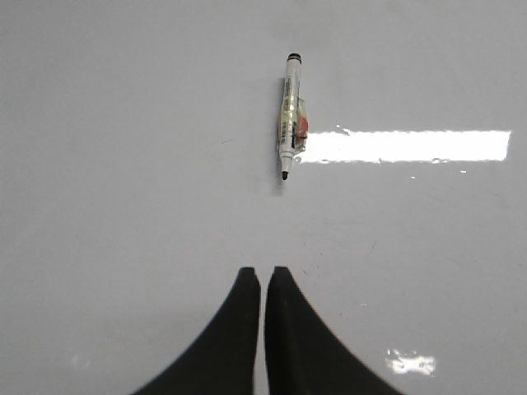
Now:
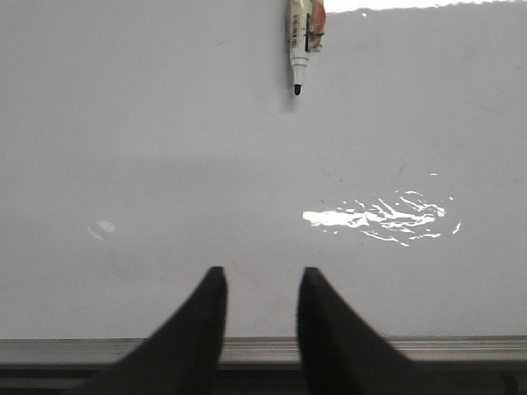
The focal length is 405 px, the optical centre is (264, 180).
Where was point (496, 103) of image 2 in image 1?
[446, 195]
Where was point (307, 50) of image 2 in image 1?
[293, 147]
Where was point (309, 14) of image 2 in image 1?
[295, 122]
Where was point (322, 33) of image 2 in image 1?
[305, 136]
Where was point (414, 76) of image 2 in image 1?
[378, 173]
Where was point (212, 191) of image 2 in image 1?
[208, 259]
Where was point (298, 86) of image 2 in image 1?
[285, 173]
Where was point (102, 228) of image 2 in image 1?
[104, 289]
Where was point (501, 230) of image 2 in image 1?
[463, 303]
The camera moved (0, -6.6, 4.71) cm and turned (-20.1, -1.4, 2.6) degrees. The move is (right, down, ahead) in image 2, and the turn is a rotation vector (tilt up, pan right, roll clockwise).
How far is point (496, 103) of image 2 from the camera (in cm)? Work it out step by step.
In image 1: (446, 195)
Lens distortion: small
With the camera's turn undone = (446, 195) rotated by (20.1, 1.4, -2.6) degrees = (466, 39)
Parallax in y = 39 - 103 = -64 px
Pixels from centre = 39 - 180 = -141 px
Depth = (focal length × move down - pixels from centre × move ahead) / parallax = (405 × (-6.6) - (-141) × 4.71) / (-64) = (-2673 - (-664.11)) / (-64) = -2008.89 / (-64) = 31.4 cm
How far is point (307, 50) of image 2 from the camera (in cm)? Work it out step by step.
In image 1: (293, 147)
Lens distortion: small
With the camera's turn undone = (293, 147) rotated by (20.1, 1.4, -2.6) degrees = (301, -9)
Parallax in y = -9 - 50 = -59 px
Pixels from centre = -9 - 180 = -189 px
Depth = (focal length × move down - pixels from centre × move ahead) / parallax = (405 × (-6.6) - (-189) × 4.71) / (-59) = (-2673 - (-890.19)) / (-59) = -1782.81 / (-59) = 30.2 cm
